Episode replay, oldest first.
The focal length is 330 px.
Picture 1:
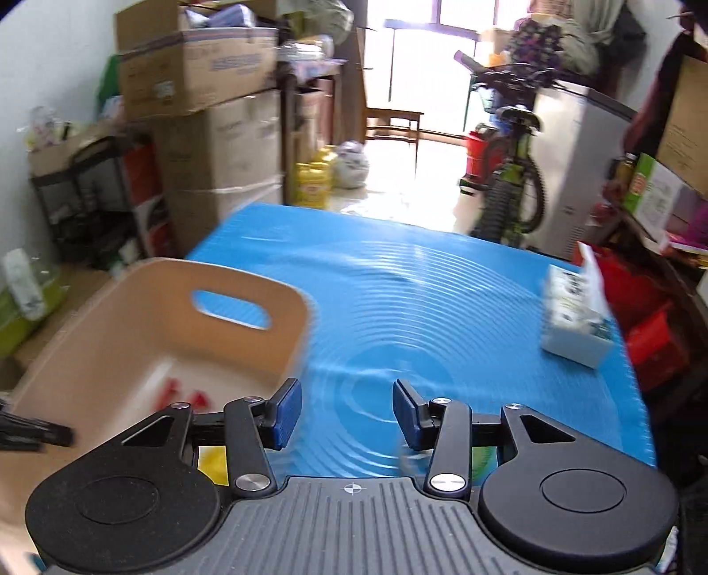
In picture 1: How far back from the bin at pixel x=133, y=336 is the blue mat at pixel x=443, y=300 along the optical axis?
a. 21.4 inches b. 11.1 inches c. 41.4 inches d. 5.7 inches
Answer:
d
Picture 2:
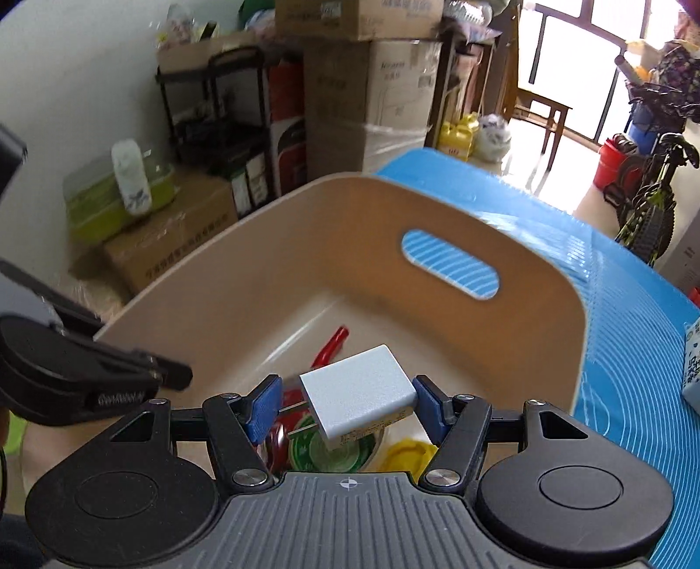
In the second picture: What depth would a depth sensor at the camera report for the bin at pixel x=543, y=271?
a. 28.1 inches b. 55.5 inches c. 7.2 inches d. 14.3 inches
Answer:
c
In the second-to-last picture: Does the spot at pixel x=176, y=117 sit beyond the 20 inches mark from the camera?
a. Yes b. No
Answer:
a
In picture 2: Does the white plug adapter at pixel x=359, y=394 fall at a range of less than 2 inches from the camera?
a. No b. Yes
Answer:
a
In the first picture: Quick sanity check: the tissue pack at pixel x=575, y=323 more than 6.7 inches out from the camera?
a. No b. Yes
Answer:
b
